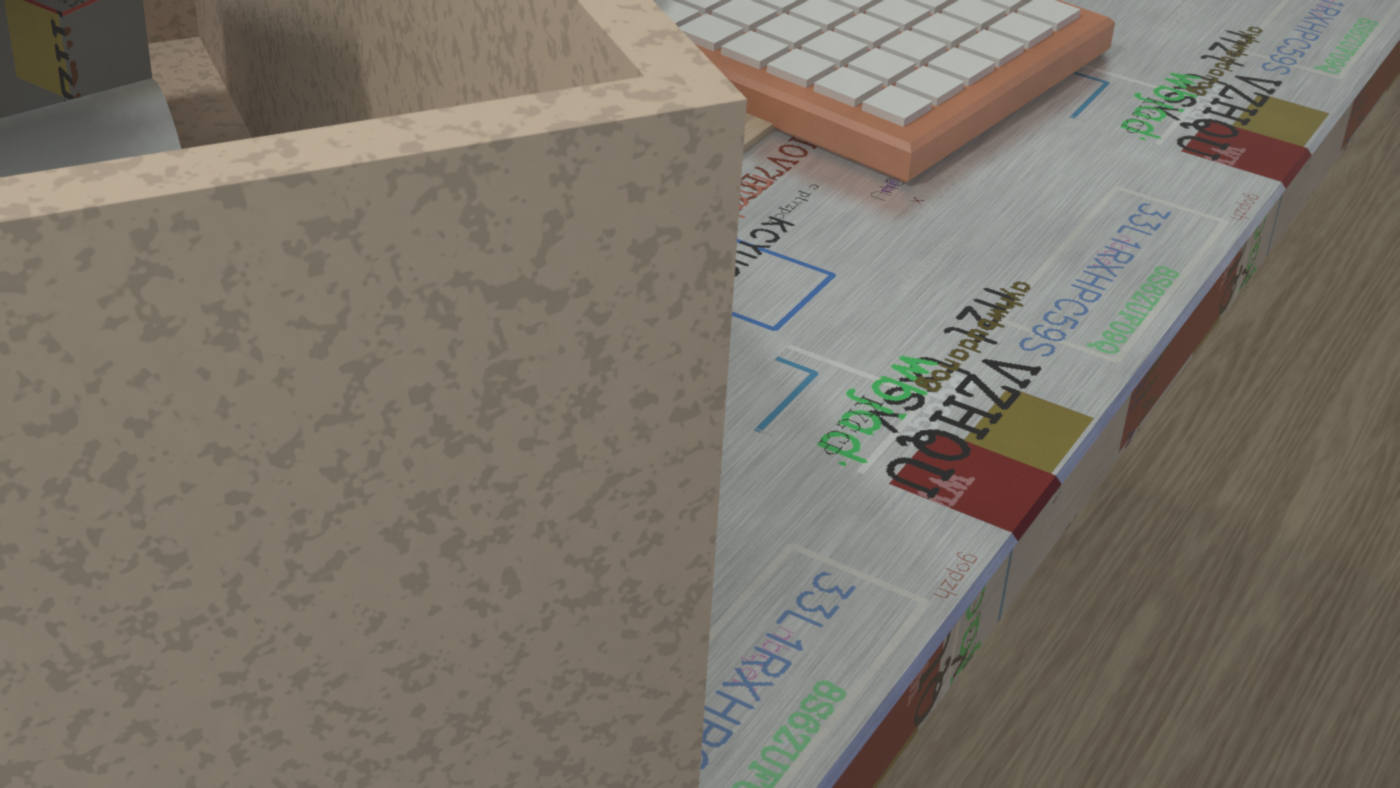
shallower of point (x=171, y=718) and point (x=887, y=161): point (x=171, y=718)
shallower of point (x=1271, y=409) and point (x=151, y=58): point (x=151, y=58)
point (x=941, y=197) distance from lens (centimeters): 62.6
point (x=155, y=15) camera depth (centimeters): 66.8
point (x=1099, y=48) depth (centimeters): 70.7
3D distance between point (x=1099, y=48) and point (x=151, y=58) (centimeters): 32.4
